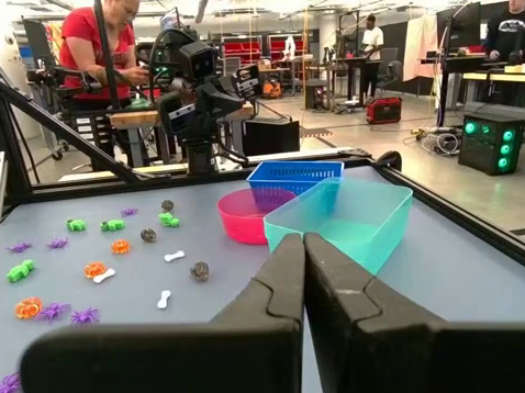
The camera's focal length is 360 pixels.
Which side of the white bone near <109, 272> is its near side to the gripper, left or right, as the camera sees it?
right
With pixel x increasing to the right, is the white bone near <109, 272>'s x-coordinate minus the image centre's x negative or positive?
negative
